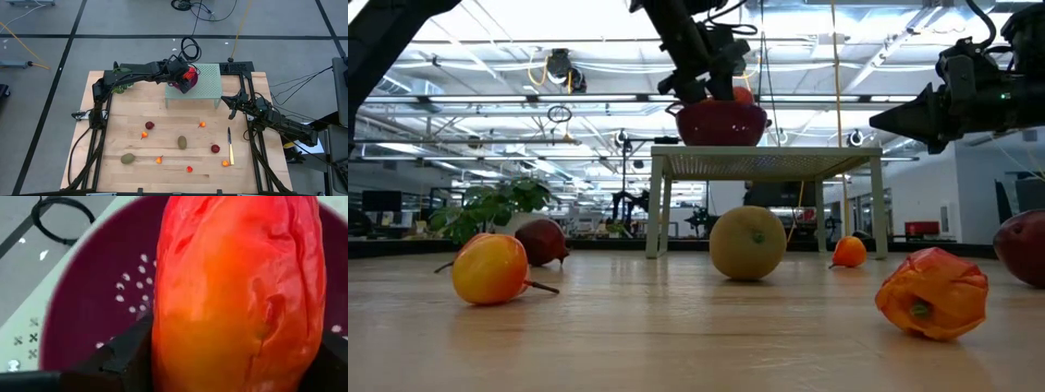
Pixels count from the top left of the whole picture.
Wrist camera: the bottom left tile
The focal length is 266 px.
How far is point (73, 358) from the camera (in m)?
0.120
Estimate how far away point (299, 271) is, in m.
0.071
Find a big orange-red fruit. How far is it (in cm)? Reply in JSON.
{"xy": [240, 263], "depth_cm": 6.8}
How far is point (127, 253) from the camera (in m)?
0.141
